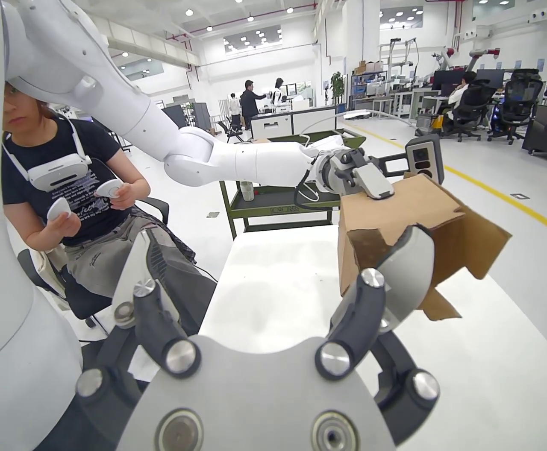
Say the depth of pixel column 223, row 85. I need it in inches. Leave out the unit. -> 217.2
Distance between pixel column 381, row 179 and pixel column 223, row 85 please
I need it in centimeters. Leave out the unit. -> 655.8
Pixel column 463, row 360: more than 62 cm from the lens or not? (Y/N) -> N
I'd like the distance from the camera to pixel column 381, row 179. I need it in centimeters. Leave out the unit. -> 20.1
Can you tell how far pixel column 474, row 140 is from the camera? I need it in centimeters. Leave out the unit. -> 301.3
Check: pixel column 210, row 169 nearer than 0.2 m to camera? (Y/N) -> N
